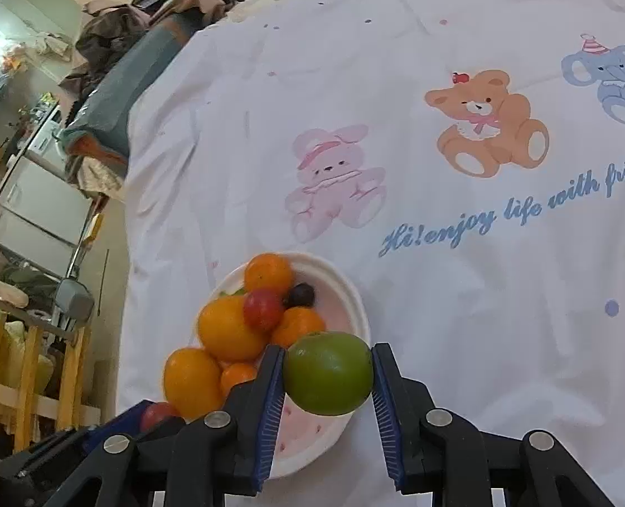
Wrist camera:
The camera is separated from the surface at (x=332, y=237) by 12 inches.
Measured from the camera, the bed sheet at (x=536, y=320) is 7 inches away.
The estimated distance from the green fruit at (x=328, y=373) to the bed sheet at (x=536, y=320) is 7 inches.
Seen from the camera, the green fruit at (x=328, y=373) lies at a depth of 4 inches.
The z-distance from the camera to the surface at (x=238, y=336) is 11 inches.
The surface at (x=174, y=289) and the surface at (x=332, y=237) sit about 8 inches from each other.
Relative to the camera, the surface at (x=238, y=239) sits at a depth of 15 inches.
